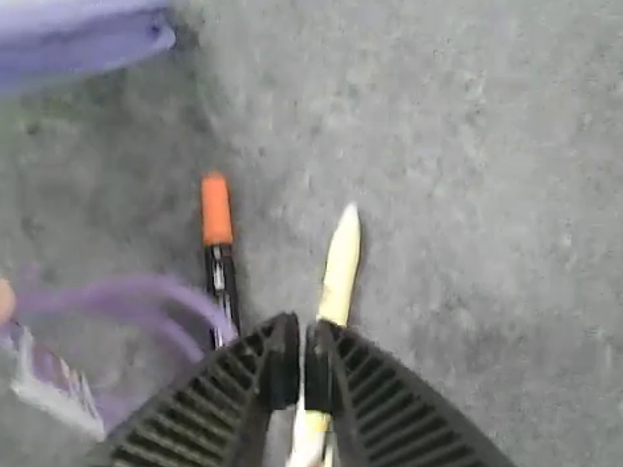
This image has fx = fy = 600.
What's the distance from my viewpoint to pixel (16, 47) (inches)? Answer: 7.2 inches
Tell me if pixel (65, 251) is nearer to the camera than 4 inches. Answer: No
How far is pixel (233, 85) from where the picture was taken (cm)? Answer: 24.8 centimeters
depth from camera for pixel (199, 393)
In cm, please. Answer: 10.6 centimeters
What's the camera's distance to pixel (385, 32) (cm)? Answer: 25.4 centimeters
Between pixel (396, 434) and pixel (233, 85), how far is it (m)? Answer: 0.184 meters
